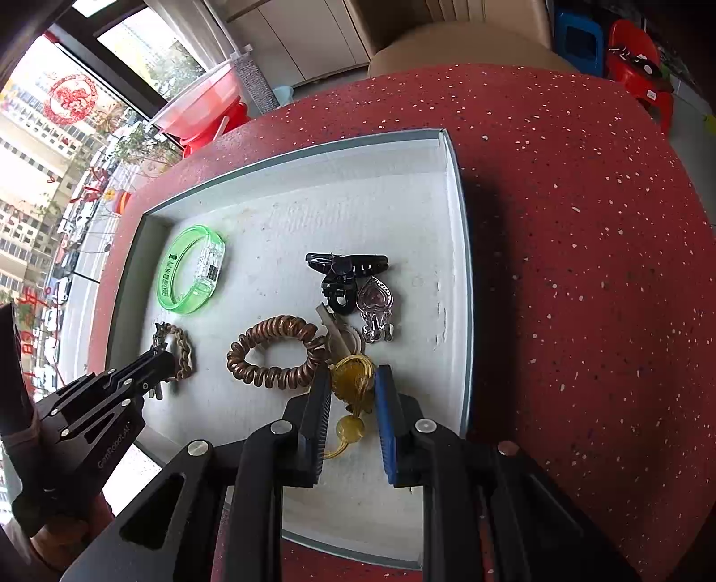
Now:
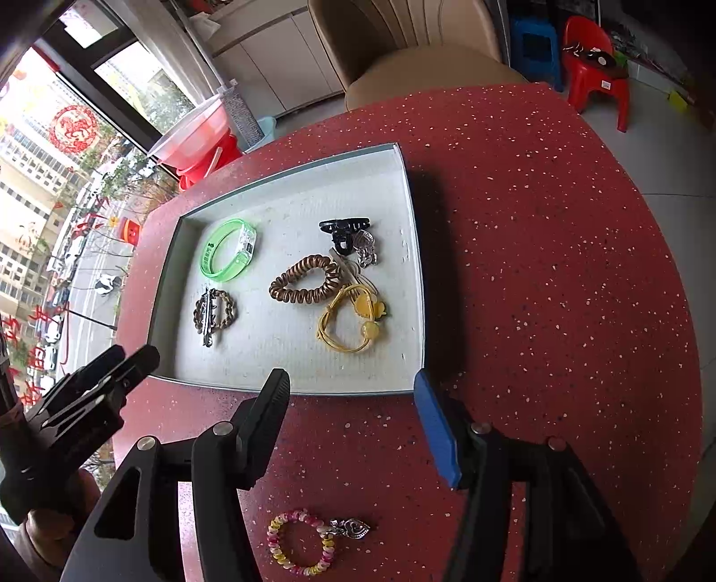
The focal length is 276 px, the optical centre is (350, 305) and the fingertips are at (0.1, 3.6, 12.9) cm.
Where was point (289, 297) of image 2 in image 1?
[253, 377]
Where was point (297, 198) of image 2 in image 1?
[284, 200]
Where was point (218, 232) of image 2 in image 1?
[181, 238]
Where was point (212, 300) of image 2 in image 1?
[166, 340]
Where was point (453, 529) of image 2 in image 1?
out of view
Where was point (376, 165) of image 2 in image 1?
[405, 160]
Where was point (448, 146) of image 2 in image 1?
[515, 144]
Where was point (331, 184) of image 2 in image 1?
[336, 182]
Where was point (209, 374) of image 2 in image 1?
[161, 436]
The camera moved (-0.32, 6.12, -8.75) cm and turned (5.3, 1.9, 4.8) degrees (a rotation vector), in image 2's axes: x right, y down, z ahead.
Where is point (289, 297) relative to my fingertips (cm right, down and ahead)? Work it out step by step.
Match in image 1: (253, 377)
Lens distortion: small
With the camera's turn undone = (253, 377) rotated by (-5.3, -1.9, -4.8) degrees = (247, 415)
Disparity in y = 415 - 297 = 118 px
Pixels from centre = 415 - 305 = 110 px
Depth = (focal length * move down - pixels from centre * move ahead) / disparity = (276 * 6.12 - 110 * (-8.75)) / 118 = (1689.12 - (-962.5)) / 118 = 2651.62 / 118 = 22.5 cm
Right of the camera = (x - centre x) * depth / focal length = (289 - 350) * 22.5 / 276 = -5.0 cm
Down from the camera = (y - centre y) * depth / focal length = (297 - 305) * 22.5 / 276 = -0.7 cm
From the fingertips = (right, down, depth) - fingertips = (-5.0, -0.7, 22.5) - (0.1, 3.6, 12.9) = (-5.1, -4.3, 9.6) cm
Between the fingers? no
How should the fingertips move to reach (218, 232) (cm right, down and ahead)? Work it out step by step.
Match in image 1: (181, 238)
Lens distortion: too large to triangulate
Depth ≈ 29.2 cm
Right of the camera ≈ -15.8 cm
Down from the camera ≈ -8.7 cm
From the fingertips = (right, down, depth) - fingertips = (-15.8, -8.7, 29.2) - (0.1, 3.6, 12.9) = (-15.9, -12.3, 16.3) cm
Between the fingers? no
